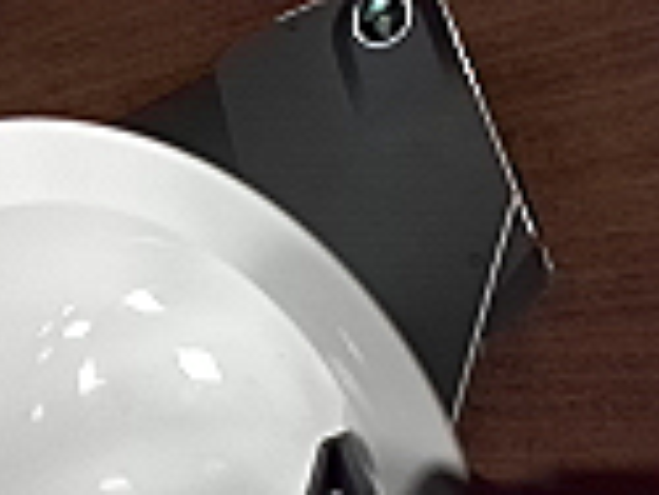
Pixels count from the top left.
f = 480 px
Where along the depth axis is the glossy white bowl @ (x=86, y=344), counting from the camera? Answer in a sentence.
From the lens, the glossy white bowl @ (x=86, y=344) is about 16.0 cm away.
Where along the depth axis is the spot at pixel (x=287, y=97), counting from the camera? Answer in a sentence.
From the lens, the spot at pixel (x=287, y=97) is about 45.3 cm away.
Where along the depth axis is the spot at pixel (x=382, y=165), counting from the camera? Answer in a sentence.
From the lens, the spot at pixel (x=382, y=165) is about 41.6 cm away.
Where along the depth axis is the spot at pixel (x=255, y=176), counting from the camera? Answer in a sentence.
From the lens, the spot at pixel (x=255, y=176) is about 45.1 cm away.
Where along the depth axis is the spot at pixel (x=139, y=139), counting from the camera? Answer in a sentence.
From the lens, the spot at pixel (x=139, y=139) is about 12.2 cm away.
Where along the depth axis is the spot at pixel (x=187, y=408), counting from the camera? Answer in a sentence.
From the lens, the spot at pixel (x=187, y=408) is about 15.9 cm away.
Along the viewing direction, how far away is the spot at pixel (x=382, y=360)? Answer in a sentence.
The distance from the camera to the spot at pixel (x=382, y=360) is 12.0 cm.
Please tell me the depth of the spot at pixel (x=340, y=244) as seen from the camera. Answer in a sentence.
The z-distance from the camera to the spot at pixel (x=340, y=244) is 41.7 cm.
